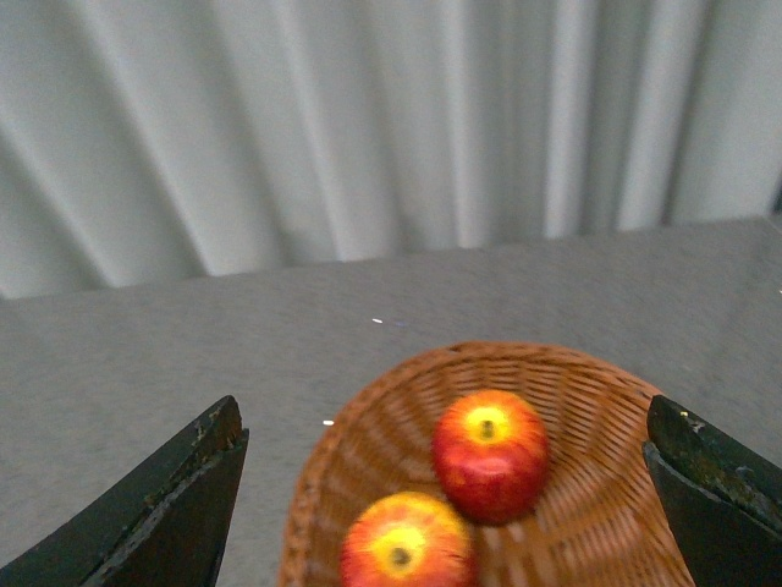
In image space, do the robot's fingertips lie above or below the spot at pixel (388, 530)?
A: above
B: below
A
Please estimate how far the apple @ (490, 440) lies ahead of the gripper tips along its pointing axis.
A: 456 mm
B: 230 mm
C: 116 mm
C
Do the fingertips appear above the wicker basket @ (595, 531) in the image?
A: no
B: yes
B
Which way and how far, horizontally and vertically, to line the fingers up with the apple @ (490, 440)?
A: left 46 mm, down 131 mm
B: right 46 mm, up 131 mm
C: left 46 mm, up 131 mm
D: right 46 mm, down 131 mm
D
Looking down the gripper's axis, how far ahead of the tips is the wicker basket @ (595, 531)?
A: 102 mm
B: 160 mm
A
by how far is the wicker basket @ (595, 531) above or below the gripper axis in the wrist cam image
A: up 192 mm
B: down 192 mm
B
